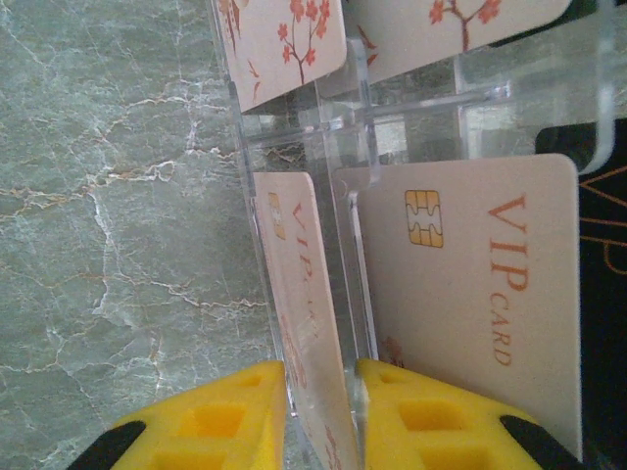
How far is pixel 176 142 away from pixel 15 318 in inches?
3.11

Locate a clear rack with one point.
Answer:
[411,108]

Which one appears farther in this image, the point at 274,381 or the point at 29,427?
the point at 29,427

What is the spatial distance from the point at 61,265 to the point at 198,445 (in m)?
0.091

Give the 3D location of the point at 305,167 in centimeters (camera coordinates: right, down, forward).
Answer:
(-0.4, -1.9, 11.4)

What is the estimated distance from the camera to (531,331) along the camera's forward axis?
5.6 cm

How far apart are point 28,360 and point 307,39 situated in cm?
13.6

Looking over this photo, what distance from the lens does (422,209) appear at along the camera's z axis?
68 mm

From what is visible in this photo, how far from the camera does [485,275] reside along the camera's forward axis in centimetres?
6.1

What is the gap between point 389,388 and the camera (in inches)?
2.90

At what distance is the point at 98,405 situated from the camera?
131 millimetres

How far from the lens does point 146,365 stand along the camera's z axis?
13.0 cm

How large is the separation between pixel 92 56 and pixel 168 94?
0.023m

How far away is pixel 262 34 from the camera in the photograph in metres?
0.081

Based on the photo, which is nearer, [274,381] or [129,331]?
[274,381]

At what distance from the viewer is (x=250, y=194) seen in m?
0.119

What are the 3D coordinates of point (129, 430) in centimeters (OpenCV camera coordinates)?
(-3.1, 3.2, 6.2)

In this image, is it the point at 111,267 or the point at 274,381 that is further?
the point at 111,267
